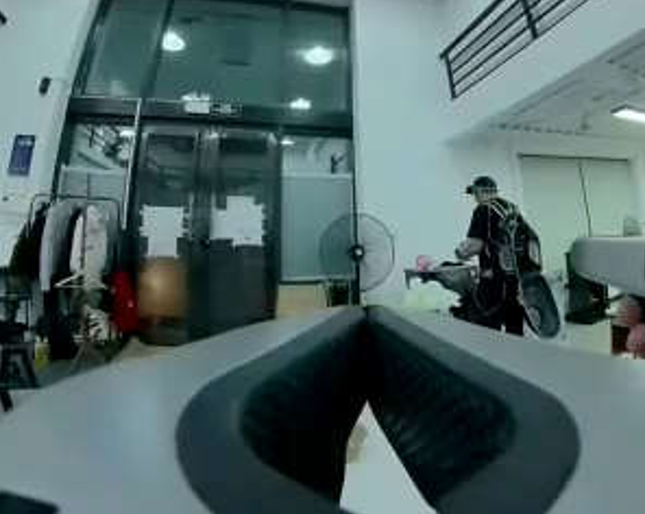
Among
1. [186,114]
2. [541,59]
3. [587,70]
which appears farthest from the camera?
[186,114]

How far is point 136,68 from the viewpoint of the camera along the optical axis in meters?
3.608

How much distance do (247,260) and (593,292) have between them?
15.948ft

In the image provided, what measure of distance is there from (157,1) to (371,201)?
4.174 meters

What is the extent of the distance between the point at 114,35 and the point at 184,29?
1.006 meters

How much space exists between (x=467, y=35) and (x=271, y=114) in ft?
9.392

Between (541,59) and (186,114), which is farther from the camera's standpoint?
(186,114)

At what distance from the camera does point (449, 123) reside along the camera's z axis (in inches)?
154.82

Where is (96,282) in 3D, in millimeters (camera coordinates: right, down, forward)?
(-2246, 370, 3172)

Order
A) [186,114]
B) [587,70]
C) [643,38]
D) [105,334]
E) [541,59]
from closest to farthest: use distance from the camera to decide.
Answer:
[643,38]
[587,70]
[541,59]
[105,334]
[186,114]

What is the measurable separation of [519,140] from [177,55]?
5.231m

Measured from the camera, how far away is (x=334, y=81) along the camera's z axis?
4.102 meters

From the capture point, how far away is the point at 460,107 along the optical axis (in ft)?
12.028

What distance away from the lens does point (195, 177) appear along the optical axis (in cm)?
376.5

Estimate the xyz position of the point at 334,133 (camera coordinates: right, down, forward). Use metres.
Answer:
(0.137, -1.580, 4.085)

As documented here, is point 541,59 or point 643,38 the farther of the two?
point 541,59

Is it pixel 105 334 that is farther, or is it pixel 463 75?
pixel 463 75

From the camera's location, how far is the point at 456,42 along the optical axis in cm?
361.8

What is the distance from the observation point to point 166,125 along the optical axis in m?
3.661

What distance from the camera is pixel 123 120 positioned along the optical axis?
357.6cm

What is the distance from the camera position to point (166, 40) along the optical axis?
364.4cm

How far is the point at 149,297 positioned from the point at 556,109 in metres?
5.502

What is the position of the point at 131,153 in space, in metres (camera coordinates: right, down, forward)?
(-2.290, -1.086, 3.573)
